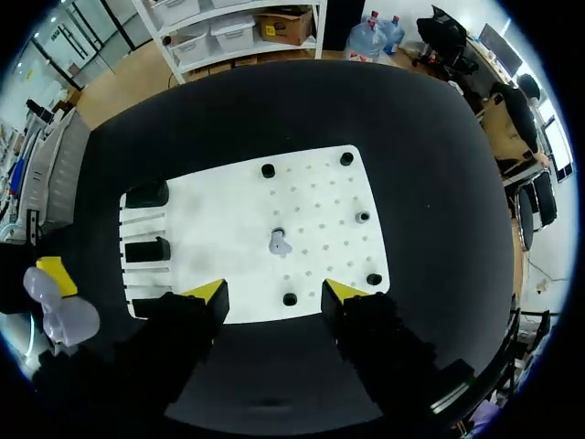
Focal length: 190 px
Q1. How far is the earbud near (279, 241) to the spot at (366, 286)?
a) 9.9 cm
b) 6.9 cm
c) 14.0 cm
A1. a)

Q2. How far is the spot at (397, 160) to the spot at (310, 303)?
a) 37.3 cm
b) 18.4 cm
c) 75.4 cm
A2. b)

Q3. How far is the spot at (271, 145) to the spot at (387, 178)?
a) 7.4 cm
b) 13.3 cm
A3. b)

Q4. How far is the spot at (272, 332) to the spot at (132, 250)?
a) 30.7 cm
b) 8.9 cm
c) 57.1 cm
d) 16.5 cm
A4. d)

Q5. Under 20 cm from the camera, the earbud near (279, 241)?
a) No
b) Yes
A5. b)

